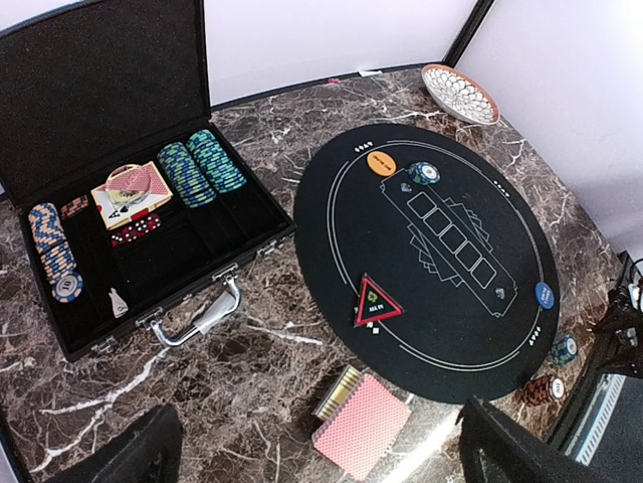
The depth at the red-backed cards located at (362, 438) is 30.0 centimetres.
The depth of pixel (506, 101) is 79.9 centimetres.
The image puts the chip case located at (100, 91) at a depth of 32.3 centimetres.
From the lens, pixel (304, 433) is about 32.2 centimetres away.
